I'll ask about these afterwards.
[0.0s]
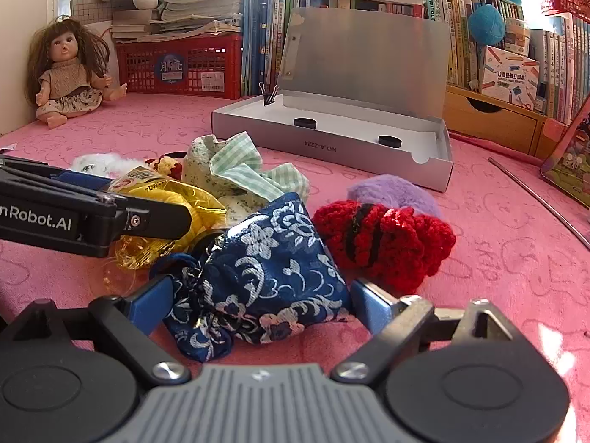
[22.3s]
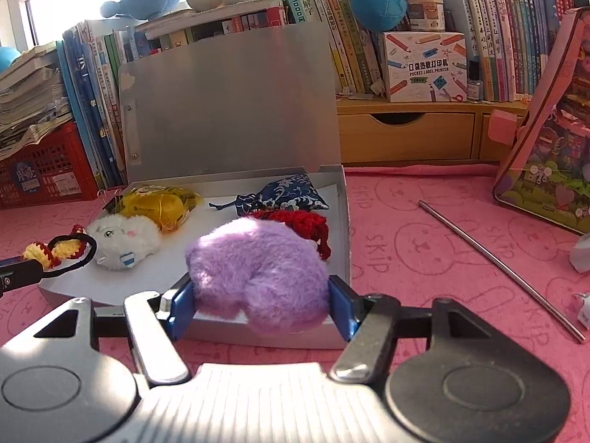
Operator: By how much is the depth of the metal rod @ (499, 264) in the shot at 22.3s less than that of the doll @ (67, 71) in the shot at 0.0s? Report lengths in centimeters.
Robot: 30.7 cm.
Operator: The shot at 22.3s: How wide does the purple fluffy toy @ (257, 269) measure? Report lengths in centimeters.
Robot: 5.8 cm.
